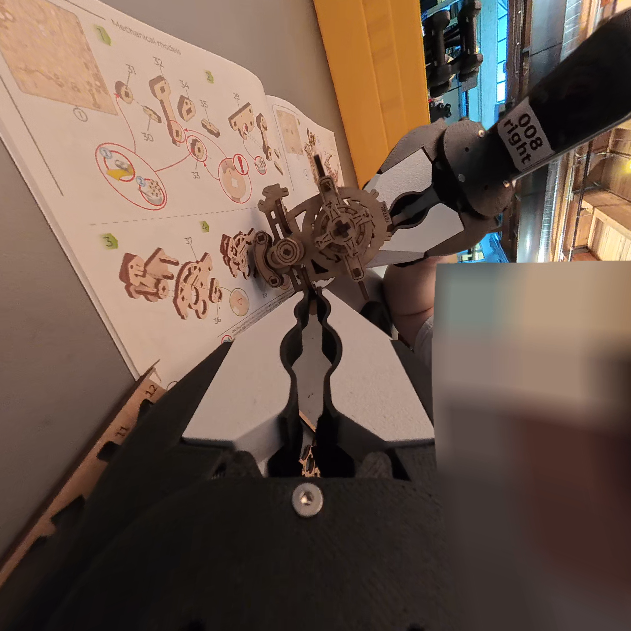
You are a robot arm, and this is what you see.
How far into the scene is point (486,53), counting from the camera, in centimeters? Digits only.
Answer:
447.8
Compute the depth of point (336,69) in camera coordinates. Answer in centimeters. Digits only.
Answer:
31.2
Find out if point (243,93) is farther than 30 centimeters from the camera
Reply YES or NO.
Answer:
NO
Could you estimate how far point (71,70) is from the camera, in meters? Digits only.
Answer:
0.082
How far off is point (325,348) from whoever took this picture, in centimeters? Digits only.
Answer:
11.2
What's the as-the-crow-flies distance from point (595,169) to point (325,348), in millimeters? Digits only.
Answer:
6750
